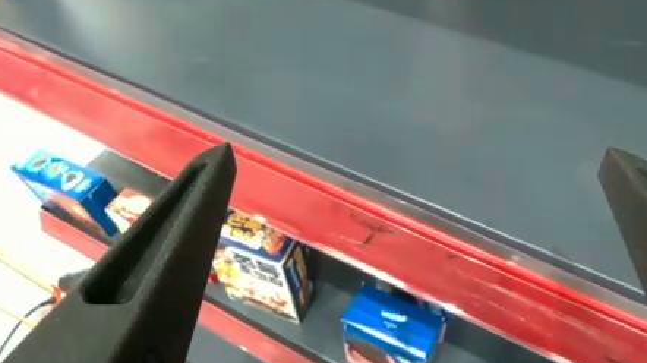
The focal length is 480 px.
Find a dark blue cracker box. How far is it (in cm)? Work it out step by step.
Pixel: (394, 330)
Edge pixels: (342, 318), (432, 357)
Size in the image = √((432 − 342)² + (357 − 318)²) = 98 px
True size ≈ 9.3 cm
Distance = focal length × true size ÷ size in the image = 480 × 9.3 ÷ 98 = 45.6 cm
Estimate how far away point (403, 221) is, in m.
0.26
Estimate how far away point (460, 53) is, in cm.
33.0
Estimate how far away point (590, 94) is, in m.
0.31
